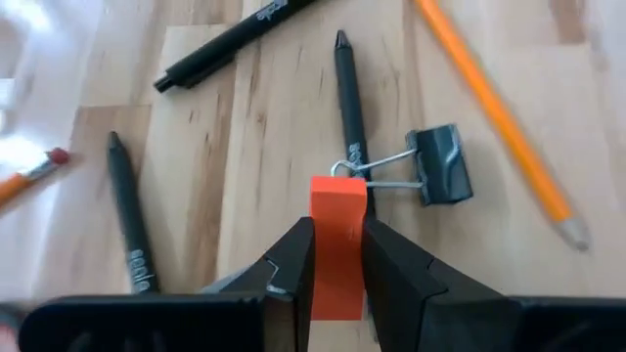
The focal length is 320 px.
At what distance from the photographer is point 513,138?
0.464 feet

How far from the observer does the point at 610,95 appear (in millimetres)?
146

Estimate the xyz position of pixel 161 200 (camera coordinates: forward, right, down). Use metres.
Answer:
(0.153, -0.074, 0.011)

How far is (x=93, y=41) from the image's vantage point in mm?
181

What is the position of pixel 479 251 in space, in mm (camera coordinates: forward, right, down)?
(134, 70, 31)

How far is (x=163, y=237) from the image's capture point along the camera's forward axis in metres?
0.15

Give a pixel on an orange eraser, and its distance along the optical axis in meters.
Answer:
(338,200), 0.096 meters

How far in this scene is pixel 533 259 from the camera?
13.2 cm

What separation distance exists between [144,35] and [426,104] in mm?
160

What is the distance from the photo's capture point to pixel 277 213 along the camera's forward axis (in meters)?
0.15

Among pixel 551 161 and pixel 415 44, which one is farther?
pixel 415 44

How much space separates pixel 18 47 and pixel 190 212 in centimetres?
15.2

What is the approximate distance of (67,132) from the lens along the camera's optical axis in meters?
0.17

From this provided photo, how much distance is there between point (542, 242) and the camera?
0.13 m

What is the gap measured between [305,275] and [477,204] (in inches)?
4.01

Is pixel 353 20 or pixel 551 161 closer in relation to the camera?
pixel 551 161

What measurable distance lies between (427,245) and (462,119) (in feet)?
0.20
